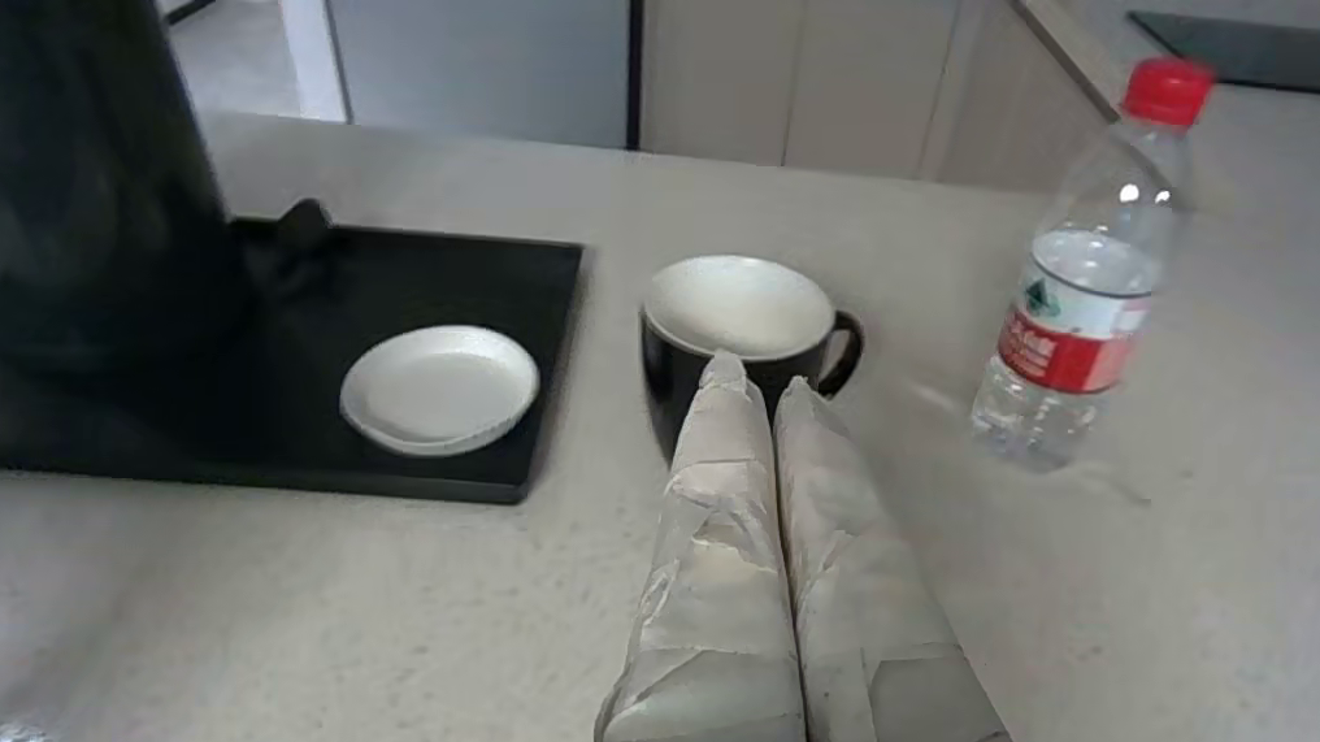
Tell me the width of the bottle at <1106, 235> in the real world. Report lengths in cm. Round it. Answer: 6
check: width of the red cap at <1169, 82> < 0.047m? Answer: Yes
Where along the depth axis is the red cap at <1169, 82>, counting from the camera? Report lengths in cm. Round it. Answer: 33
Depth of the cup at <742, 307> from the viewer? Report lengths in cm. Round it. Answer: 42
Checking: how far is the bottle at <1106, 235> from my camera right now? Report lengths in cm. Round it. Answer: 37
